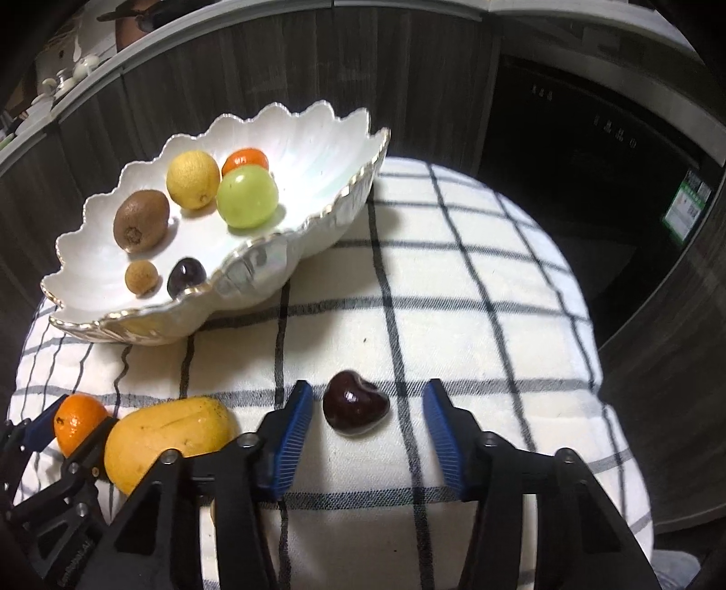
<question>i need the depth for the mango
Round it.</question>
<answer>0.10 meters</answer>
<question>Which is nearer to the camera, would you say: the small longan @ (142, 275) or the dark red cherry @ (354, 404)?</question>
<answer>the dark red cherry</answer>
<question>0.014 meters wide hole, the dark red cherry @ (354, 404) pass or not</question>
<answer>no</answer>
